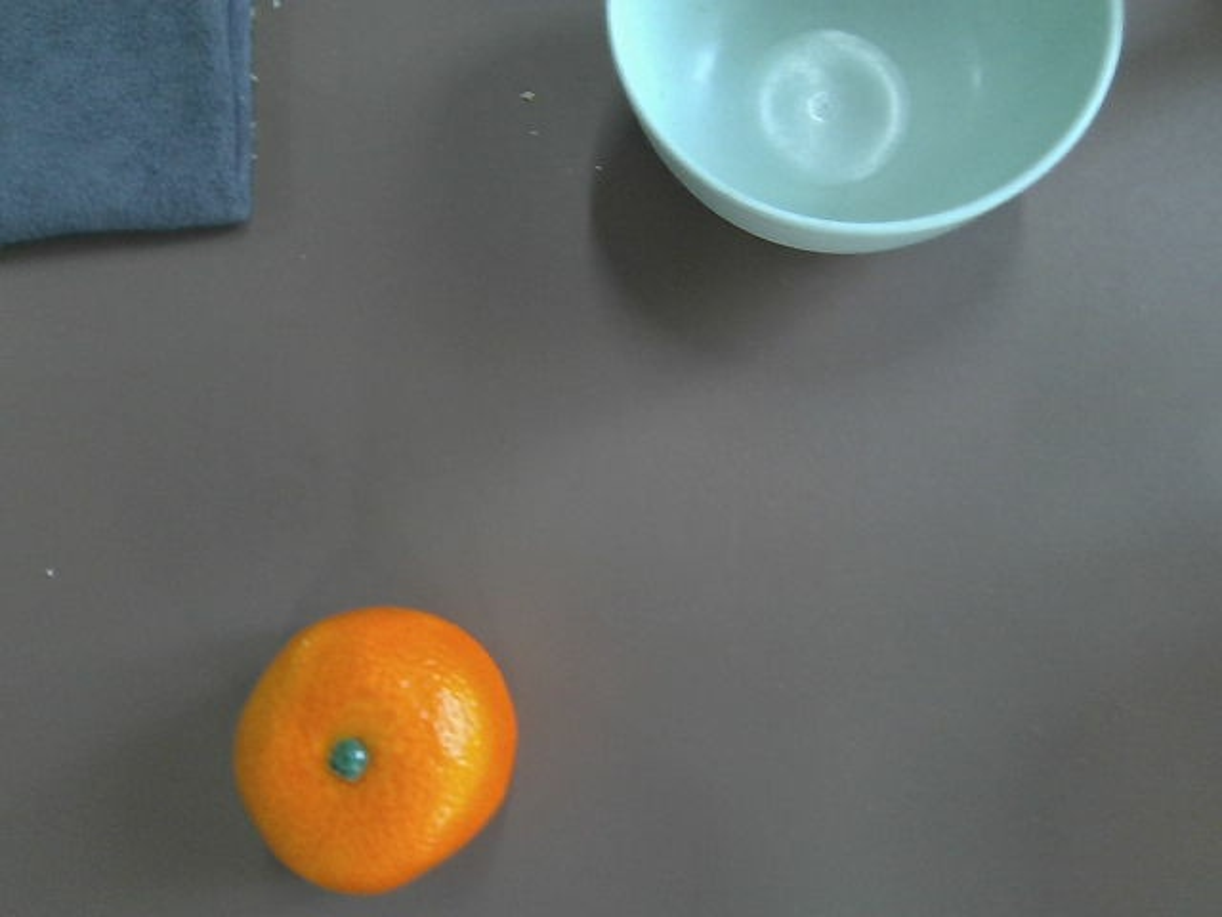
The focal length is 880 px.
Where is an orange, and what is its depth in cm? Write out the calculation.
Location: (375, 746)
Endpoints: (304, 629), (446, 858)
Apparent size = sqrt((446 - 304)**2 + (858 - 629)**2) = 269 px
True size ~ 6.7 cm
Distance from the camera = focal length * true size / apparent size = 880 * 6.7 / 269 = 21.9 cm
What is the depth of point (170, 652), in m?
0.276
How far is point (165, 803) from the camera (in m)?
0.268
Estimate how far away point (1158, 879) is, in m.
0.247
